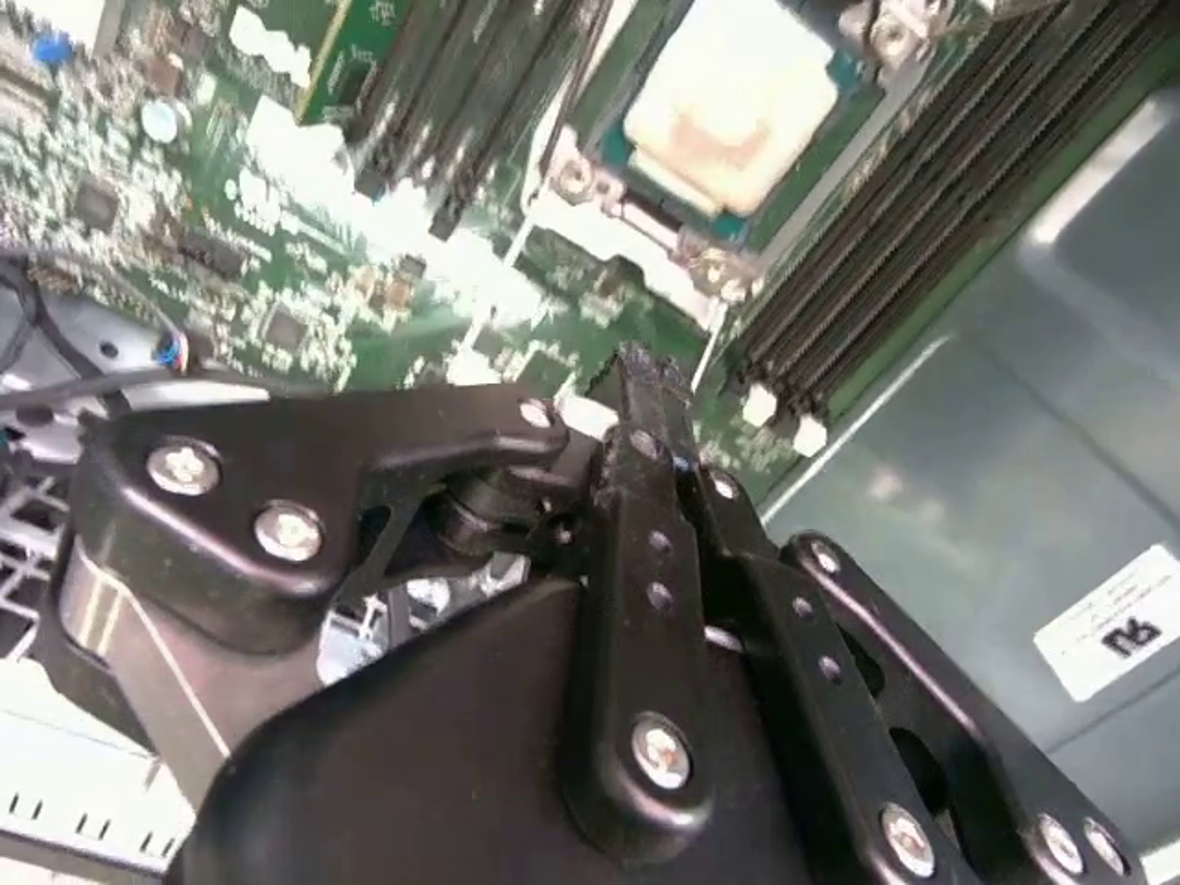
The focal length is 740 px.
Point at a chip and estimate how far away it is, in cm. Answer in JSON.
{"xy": [96, 203], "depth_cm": 19.9}
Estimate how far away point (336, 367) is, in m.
0.227
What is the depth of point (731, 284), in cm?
20.9
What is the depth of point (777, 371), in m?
0.224
